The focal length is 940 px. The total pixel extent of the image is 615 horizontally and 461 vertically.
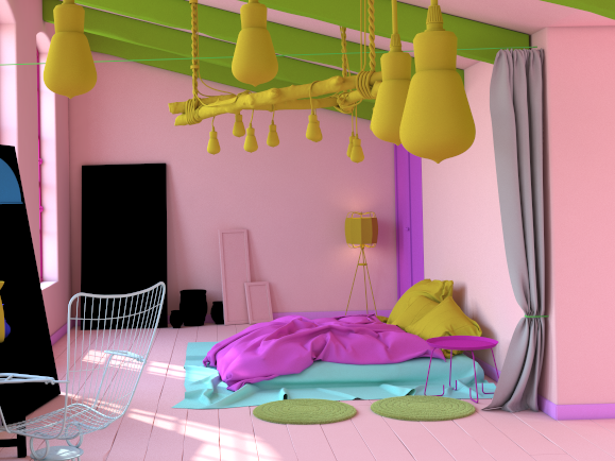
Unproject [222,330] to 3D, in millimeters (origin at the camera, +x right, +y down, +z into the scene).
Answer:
(-1096, 1288, 12149)

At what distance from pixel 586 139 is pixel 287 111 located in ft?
20.8

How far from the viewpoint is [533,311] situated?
7.34 m

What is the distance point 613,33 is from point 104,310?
25.2 feet

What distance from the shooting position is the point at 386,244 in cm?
1317

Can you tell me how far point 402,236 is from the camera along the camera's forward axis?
42.2 ft

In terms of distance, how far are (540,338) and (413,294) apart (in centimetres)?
270

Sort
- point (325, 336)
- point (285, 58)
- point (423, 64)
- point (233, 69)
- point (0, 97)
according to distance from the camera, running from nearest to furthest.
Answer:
point (423, 64) < point (233, 69) < point (325, 336) < point (0, 97) < point (285, 58)

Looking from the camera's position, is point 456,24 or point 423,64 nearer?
point 423,64

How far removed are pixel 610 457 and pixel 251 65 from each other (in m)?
5.03

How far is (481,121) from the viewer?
29.2 feet

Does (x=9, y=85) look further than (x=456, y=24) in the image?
Yes

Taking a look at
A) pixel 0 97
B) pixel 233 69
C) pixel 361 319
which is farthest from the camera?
pixel 361 319

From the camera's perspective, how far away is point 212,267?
12941 millimetres

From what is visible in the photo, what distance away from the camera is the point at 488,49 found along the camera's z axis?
7.42 metres

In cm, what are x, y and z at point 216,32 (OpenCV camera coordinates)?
(-90, -196, 918)

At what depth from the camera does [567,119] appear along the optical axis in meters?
7.16

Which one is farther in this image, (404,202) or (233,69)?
(404,202)

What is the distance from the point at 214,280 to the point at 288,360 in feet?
15.3

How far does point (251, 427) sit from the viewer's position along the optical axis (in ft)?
23.1

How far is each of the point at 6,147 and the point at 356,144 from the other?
3184 millimetres

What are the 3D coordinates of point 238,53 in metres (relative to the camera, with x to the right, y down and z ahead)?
(-0.15, -0.38, 2.00)

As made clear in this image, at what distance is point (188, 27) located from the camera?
9155 millimetres
